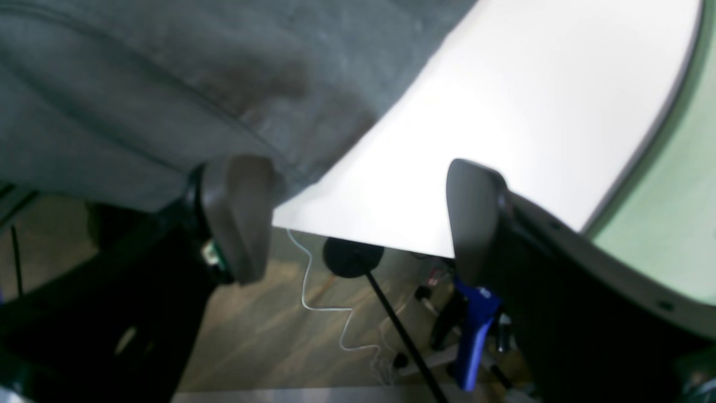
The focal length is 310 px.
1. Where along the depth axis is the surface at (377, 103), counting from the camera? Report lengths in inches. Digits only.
5.1
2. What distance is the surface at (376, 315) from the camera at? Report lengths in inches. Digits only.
46.1
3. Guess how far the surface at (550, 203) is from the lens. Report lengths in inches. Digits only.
7.7
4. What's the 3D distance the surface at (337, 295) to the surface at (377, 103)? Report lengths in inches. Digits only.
39.6
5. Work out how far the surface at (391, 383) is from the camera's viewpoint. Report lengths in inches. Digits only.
54.2
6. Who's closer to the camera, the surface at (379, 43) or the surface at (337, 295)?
surface at (379, 43)
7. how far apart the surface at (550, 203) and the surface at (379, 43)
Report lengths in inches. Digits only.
6.0
